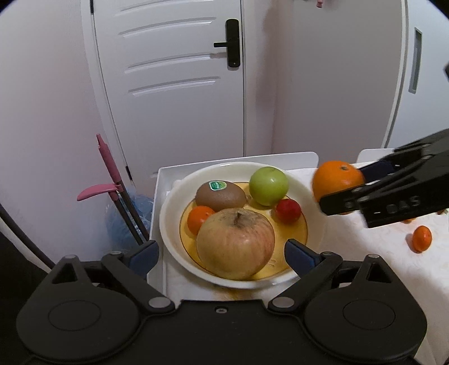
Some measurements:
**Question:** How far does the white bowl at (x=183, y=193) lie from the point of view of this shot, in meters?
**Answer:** 0.278 meters, roughly.

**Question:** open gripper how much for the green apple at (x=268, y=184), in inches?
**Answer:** It measures about 2.0 inches.

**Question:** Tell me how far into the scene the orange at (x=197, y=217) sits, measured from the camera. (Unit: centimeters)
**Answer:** Somewhere near 23.0 centimeters.

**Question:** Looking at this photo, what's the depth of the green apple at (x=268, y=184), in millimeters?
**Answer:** Roughly 255 millimeters.

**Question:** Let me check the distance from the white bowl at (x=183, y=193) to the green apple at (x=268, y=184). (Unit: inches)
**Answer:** roughly 4.5 inches

